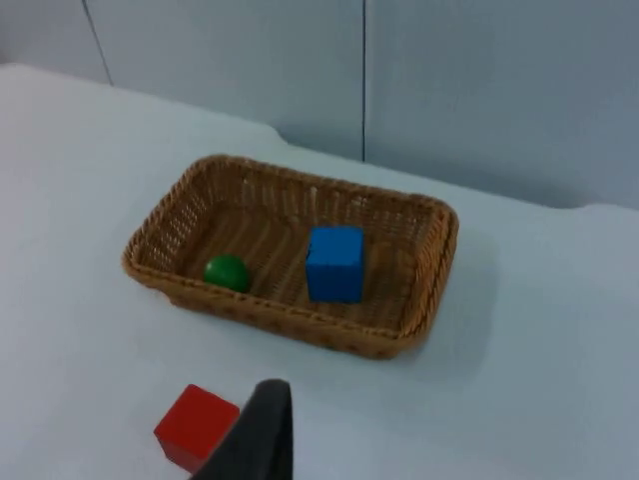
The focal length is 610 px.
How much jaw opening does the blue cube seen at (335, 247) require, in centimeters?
Around 5.1 cm across.

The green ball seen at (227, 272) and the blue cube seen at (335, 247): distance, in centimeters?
About 10.3 cm, straight-line.

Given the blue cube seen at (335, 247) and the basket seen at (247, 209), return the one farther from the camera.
The basket is further.

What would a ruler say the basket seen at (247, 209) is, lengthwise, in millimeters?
Around 289 mm, longest side.

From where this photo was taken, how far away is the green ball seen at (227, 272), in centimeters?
55.9 cm, roughly.

